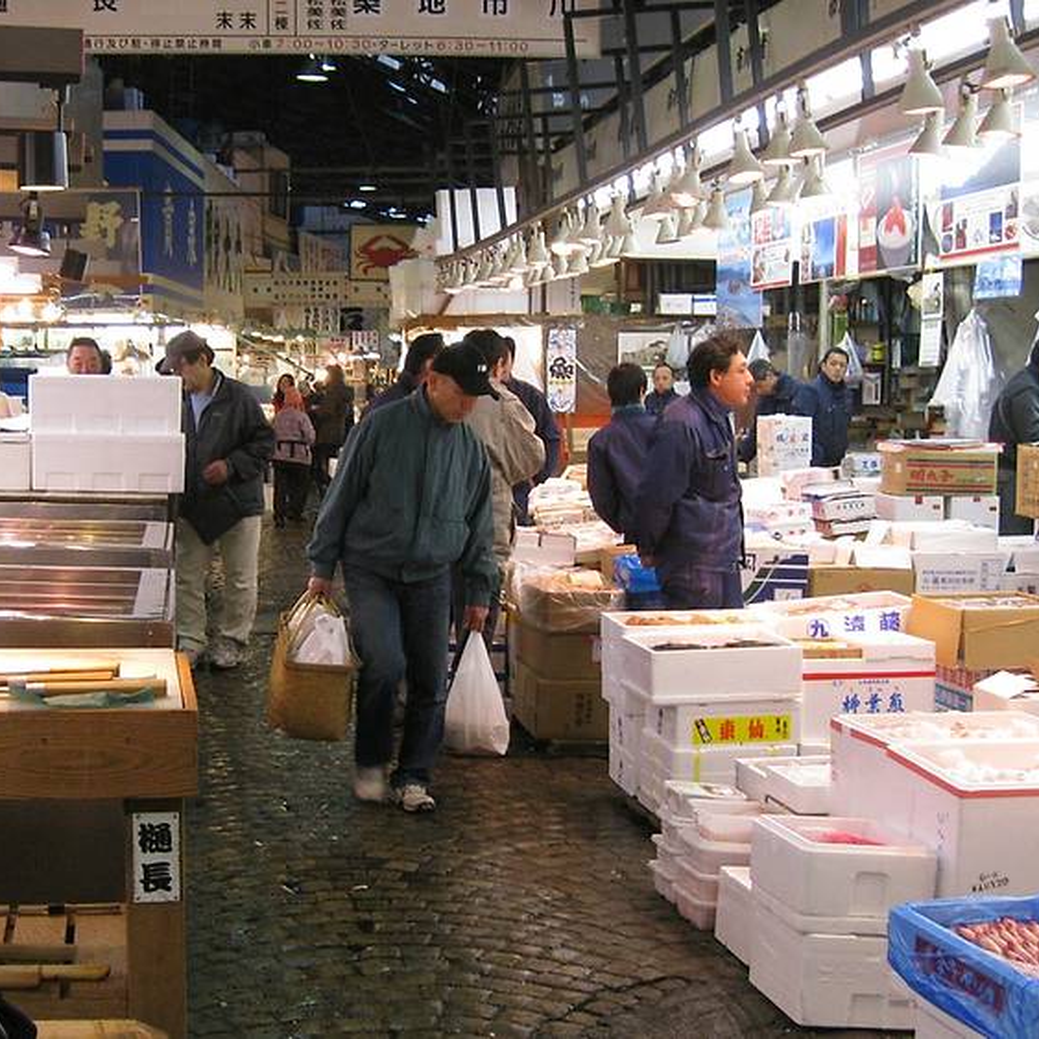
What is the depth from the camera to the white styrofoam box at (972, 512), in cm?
975.8
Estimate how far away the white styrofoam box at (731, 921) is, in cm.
523.0
